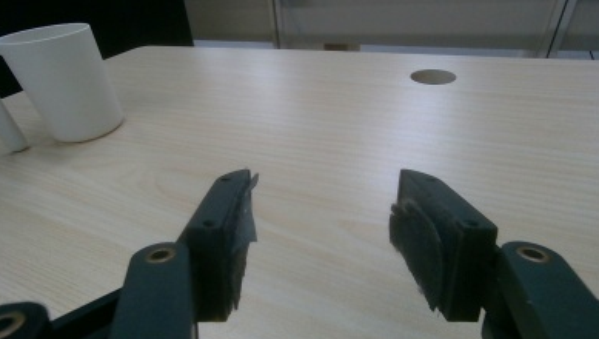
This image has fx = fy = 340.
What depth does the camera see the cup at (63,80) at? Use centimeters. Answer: Around 29.1 centimeters
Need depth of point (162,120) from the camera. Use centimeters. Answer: Around 35.1 centimeters
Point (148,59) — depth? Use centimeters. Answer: Around 55.7 centimeters
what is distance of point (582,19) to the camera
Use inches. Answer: Around 48.7 inches
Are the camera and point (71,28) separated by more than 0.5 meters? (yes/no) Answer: No
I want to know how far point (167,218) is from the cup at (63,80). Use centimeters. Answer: Around 17.6 centimeters
